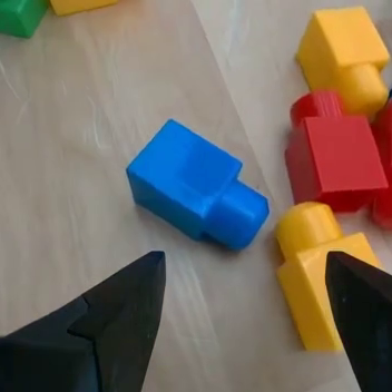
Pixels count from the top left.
[request] To grasp the blue single-stud brick at (195, 183), what opening width is needed, in cm?
[reply] Roughly 4.0 centimetres.
[request] Compute the real length of the blue single-stud brick at (195, 183). [cm]
[reply] Best guess, 5.9 centimetres.
